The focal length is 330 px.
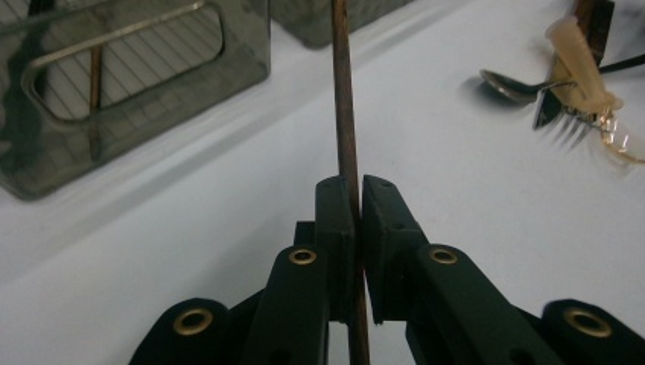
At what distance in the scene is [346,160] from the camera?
11.3 cm

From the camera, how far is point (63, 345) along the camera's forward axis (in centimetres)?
12.9

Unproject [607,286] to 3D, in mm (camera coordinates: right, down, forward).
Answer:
(145, 53, 166)

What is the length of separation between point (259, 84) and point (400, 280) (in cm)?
17.2

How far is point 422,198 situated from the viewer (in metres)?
0.18

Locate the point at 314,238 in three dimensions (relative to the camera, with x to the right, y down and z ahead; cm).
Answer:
(-0.2, 1.4, 8.6)

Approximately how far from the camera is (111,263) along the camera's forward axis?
5.79 inches

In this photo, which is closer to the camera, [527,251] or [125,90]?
[527,251]

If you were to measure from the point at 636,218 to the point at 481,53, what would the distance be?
0.15m

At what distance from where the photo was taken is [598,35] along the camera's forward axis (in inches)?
10.54

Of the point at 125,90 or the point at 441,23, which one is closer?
the point at 125,90

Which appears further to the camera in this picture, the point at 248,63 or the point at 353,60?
the point at 353,60

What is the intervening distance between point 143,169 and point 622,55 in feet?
1.22

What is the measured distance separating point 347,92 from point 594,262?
161 mm

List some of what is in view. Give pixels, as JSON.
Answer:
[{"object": "wooden chopstick", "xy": [346, 114]}]

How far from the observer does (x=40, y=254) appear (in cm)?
14.6

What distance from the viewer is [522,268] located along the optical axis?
167mm

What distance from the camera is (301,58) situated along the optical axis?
23.0cm
